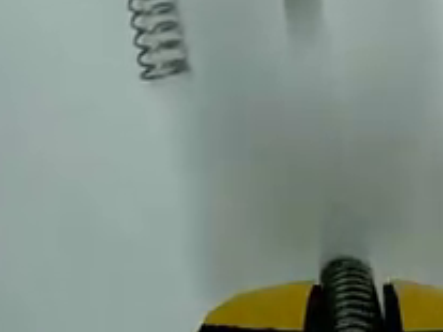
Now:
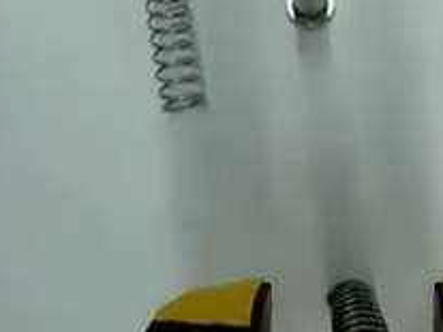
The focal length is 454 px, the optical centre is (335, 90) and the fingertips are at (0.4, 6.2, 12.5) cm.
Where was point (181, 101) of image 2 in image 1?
[161, 68]
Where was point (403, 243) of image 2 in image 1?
[405, 219]
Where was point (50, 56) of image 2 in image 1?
[32, 30]
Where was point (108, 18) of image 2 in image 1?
out of view
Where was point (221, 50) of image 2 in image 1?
[204, 14]
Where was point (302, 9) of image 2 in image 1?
out of view
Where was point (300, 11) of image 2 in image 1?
out of view
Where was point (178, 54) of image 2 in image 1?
[158, 19]
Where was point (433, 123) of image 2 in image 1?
[435, 88]
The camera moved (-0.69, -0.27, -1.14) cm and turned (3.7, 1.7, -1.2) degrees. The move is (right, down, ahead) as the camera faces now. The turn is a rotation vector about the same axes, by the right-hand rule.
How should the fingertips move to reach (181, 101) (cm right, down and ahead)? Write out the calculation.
In image 1: (161, 68)
Lens distortion: too large to triangulate
Estimated depth ≈ 15.0 cm
Right of the camera ≈ -5.3 cm
Down from the camera ≈ 0.4 cm
Offset = (right, down, depth) - fingertips = (-5.3, 0.4, 15.0) - (0.4, 6.2, 12.5) = (-5.7, -5.8, 2.5) cm
Would the fingertips close on that exact spot? no
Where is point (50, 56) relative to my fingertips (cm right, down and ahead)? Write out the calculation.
In image 1: (32, 30)
Lens distortion: too large to triangulate
Estimated depth ≈ 15.2 cm
Right of the camera ≈ -11.2 cm
Down from the camera ≈ -1.3 cm
Offset = (right, down, depth) - fingertips = (-11.2, -1.3, 15.2) - (0.4, 6.2, 12.5) = (-11.6, -7.5, 2.7) cm
Would the fingertips close on that exact spot? no
